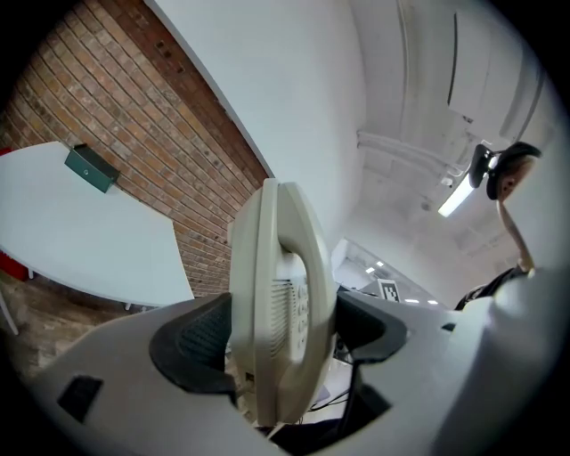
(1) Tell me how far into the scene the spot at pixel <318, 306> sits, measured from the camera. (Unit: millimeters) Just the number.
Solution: 61
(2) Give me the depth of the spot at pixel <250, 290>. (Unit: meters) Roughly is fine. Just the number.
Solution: 0.07
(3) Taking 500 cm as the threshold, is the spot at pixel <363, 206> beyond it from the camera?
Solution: no
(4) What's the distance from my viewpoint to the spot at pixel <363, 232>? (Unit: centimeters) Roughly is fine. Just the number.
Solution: 287
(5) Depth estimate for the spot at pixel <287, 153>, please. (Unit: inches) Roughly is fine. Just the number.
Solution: 36
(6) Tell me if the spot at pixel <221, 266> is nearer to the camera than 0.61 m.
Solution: no
